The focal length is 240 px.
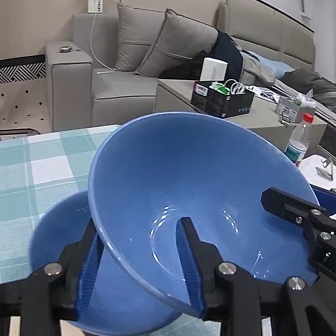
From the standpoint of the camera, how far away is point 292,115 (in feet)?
2.545

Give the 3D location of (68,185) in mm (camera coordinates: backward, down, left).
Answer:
(-394, 32, 178)

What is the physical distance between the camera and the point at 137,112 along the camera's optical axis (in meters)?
1.128

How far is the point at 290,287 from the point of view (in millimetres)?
67

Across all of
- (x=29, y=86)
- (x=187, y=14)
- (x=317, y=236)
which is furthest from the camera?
(x=187, y=14)

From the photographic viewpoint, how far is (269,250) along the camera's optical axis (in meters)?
0.161

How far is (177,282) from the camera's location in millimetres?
153

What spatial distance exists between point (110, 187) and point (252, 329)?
11.4 centimetres

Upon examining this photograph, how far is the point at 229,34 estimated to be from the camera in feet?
5.850

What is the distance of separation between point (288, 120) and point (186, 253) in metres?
0.792

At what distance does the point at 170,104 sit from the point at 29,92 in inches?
48.68

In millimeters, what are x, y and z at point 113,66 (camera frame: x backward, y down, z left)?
(-1496, -704, 363)

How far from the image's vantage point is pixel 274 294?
0.229 feet

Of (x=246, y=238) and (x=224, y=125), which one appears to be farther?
(x=224, y=125)

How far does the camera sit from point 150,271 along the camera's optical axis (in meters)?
0.144

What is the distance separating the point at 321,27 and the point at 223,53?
2.438 m

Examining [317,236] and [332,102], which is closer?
[317,236]
